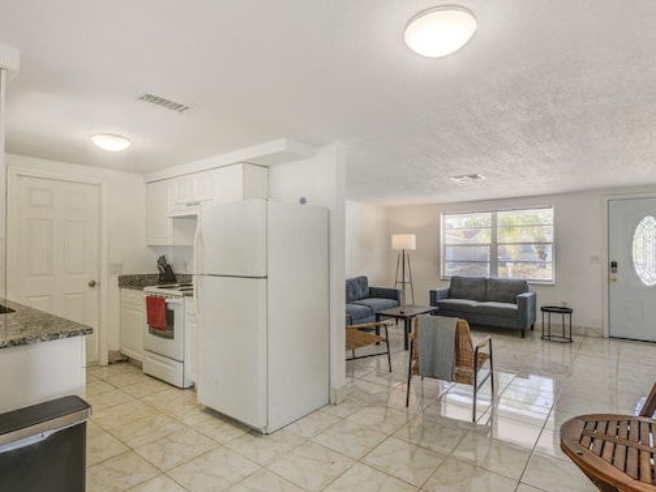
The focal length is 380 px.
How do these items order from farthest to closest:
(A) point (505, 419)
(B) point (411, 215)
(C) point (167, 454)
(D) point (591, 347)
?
(B) point (411, 215)
(D) point (591, 347)
(A) point (505, 419)
(C) point (167, 454)

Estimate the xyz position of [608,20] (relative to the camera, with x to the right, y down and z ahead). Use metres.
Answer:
(1.17, -0.94, 1.64)

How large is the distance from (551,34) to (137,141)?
309 centimetres

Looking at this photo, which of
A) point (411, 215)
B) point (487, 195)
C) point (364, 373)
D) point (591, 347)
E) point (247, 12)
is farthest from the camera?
point (411, 215)

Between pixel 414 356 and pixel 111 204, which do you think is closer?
pixel 414 356

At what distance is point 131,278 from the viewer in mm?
4576

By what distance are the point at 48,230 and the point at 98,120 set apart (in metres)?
1.88

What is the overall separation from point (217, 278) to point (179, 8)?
193 cm

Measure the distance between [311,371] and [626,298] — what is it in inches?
201

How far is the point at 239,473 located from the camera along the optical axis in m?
2.25

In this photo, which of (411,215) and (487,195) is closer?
(487,195)

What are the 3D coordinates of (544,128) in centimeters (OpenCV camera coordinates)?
(168, -91, 302)

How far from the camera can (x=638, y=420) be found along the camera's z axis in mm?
1567

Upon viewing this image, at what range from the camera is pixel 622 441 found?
1.38m

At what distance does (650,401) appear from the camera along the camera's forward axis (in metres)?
1.72

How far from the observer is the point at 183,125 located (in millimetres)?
2936

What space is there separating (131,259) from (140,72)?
3092mm

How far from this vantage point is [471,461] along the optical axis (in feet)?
7.85

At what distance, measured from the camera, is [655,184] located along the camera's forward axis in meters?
5.34

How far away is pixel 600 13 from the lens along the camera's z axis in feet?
5.23

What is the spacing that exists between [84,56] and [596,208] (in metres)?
6.56

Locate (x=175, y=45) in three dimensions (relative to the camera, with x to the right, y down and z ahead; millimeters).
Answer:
(-719, -944, 1805)

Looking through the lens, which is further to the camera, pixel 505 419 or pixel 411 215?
pixel 411 215
